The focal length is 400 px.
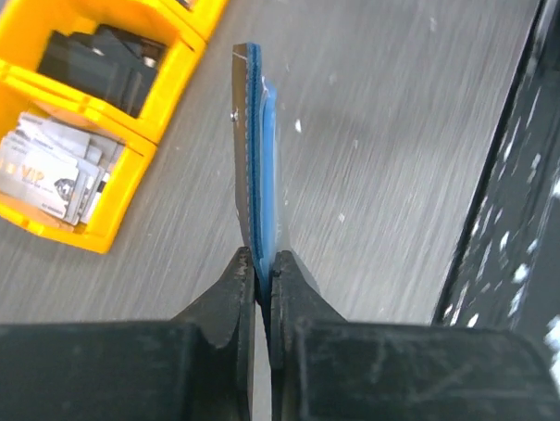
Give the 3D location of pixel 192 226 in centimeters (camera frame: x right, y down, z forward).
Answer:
(-9.1, 1.7, 41.0)

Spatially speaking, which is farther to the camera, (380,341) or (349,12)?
(349,12)

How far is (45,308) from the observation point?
0.40 meters

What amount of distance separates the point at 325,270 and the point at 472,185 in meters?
0.17

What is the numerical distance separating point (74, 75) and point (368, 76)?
0.31 meters

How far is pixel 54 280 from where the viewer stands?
1.338ft

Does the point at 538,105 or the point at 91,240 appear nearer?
the point at 91,240

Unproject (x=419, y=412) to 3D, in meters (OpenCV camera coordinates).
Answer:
(0.010, 0.015, 0.030)

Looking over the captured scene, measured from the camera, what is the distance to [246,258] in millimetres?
129

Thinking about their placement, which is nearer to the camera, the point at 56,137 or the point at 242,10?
the point at 56,137

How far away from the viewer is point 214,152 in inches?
16.59

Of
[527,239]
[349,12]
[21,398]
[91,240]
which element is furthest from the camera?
[349,12]

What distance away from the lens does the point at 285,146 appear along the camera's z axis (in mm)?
420

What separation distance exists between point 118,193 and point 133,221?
4.3 cm

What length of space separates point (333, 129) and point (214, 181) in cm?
13.6

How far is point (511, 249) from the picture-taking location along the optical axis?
39.4 centimetres

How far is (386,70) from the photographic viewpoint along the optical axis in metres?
0.43

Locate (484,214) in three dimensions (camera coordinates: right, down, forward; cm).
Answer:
(20.2, 0.4, 40.1)

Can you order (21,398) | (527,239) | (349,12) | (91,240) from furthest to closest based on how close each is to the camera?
(349,12)
(527,239)
(91,240)
(21,398)

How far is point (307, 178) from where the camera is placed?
0.41 meters

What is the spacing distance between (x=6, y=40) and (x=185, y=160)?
20.7 cm

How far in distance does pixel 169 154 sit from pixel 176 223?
75 millimetres

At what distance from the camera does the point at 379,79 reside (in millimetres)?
427
